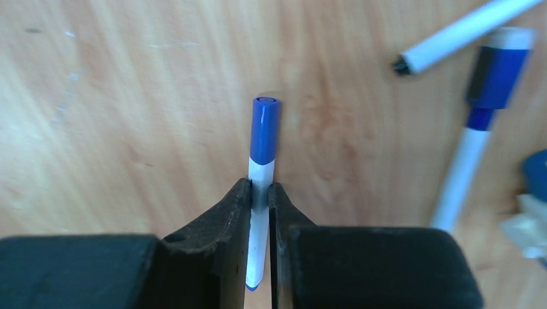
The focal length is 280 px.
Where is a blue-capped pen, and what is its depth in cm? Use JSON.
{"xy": [506, 51], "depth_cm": 10.1}
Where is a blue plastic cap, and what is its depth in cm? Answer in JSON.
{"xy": [266, 105], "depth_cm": 12.1}
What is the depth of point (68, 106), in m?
0.141
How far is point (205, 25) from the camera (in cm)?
11.8
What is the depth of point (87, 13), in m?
0.121
